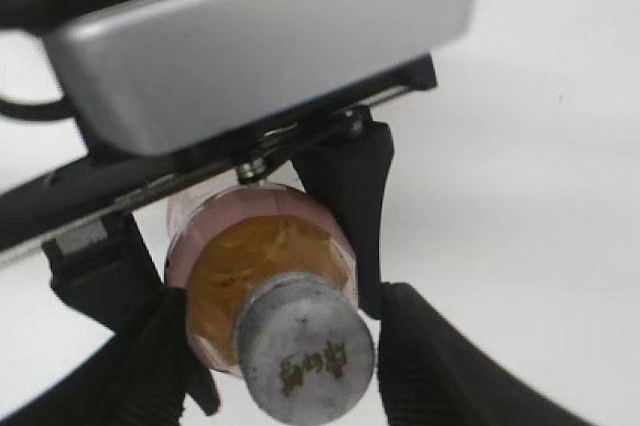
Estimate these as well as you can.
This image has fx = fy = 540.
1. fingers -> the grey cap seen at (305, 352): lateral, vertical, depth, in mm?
4 millimeters to the right / 0 millimeters down / 9 millimeters back
